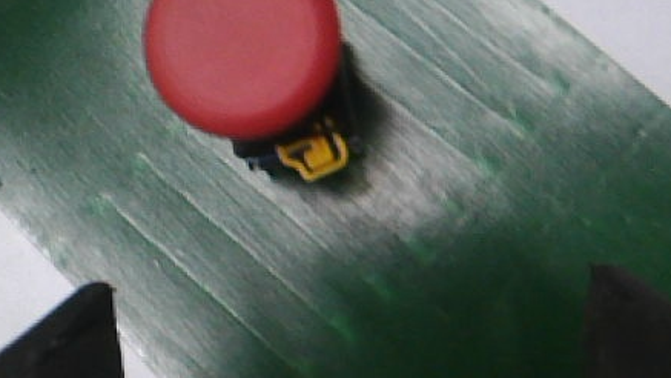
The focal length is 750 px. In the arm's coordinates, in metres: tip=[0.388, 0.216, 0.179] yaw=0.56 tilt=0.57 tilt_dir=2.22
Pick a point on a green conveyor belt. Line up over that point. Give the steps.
Green conveyor belt: at (369, 329)
Going straight down, the gripper lands at: (382, 315)
Offset right in the image ~ -0.004 m
Offset up in the image ~ -0.004 m
Image right, in the arm's axes = (cos(yaw), sin(yaw)) = (cos(0.56), sin(0.56)) = (0.847, 0.531)
Image up, in the arm's axes = (-sin(yaw), cos(yaw)) = (-0.531, 0.847)
Move = offset right * image right + offset up * image up = -0.004 * (0.847, 0.531) + (-0.004) * (-0.531, 0.847) = (-0.001, -0.006) m
New position = tip + move = (0.388, 0.216) + (-0.001, -0.006) = (0.387, 0.210) m
Distance to move = sqrt((-0.001)**2 + (-0.006)**2) = 0.006 m
Lined up already (within 0.02 m)? 0.006 < 0.02, so yes
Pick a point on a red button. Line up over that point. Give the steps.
Red button: at (243, 25)
Going straight down, the gripper lands at: (382, 315)
Offset right in the image ~ -0.022 m
Offset up in the image ~ 0.055 m
Image right, in the arm's axes = (cos(yaw), sin(yaw)) = (cos(0.56), sin(0.56)) = (0.847, 0.531)
Image up, in the arm's axes = (-sin(yaw), cos(yaw)) = (-0.531, 0.847)
Move = offset right * image right + offset up * image up = -0.022 * (0.847, 0.531) + 0.055 * (-0.531, 0.847) = (-0.048, 0.035) m
New position = tip + move = (0.388, 0.216) + (-0.048, 0.035) = (0.340, 0.251) m
Distance to move = sqrt((-0.048)**2 + 0.035**2) = 0.059 m
Lined up already (within 0.02 m)? 0.059 >= 0.02, so no
